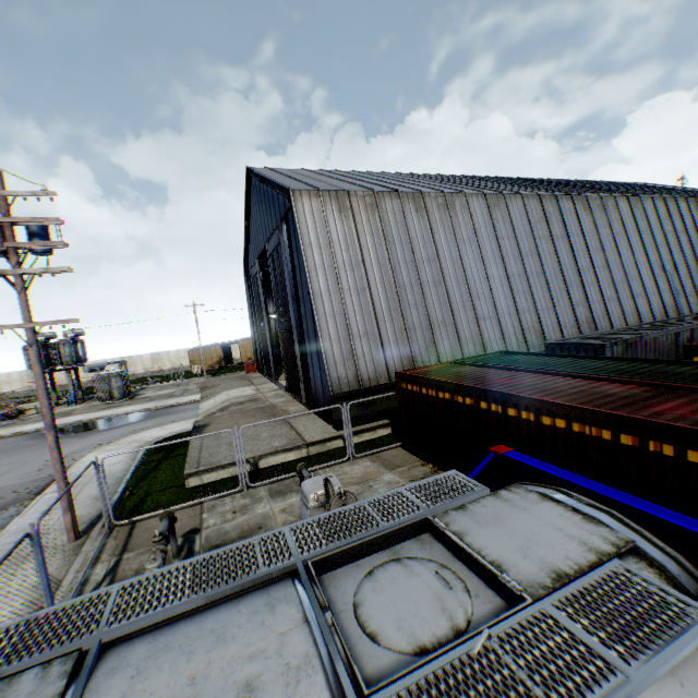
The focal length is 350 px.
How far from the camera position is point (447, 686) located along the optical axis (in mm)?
2055

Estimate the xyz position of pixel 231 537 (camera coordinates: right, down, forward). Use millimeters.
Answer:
(-3010, 4831, 8961)

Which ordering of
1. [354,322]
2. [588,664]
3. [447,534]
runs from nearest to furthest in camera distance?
[588,664], [447,534], [354,322]

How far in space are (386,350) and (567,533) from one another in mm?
13161

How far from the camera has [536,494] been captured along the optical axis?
12.9 feet

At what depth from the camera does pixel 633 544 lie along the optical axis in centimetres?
302

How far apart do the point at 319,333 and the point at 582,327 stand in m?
16.5

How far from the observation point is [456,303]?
18.2 metres

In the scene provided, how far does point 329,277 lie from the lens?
16016 mm

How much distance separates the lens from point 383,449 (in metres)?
13.4

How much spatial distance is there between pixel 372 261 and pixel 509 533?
14.9 meters

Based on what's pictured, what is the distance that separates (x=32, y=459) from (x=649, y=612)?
2530cm

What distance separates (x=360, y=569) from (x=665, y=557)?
264 cm

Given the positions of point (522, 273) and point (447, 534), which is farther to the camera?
point (522, 273)

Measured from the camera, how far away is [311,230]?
16.2m

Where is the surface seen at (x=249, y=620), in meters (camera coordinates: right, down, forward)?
(-0.78, 2.11, 2.71)

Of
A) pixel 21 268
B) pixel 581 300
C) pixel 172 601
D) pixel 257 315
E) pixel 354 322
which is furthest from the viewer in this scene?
pixel 257 315

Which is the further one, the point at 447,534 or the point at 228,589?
the point at 447,534

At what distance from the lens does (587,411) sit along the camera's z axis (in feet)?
21.0

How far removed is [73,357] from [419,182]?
117 ft

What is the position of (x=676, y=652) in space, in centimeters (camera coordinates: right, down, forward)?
(195, 181, 207)

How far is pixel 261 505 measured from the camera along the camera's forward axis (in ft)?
34.0

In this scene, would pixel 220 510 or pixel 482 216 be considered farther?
pixel 482 216
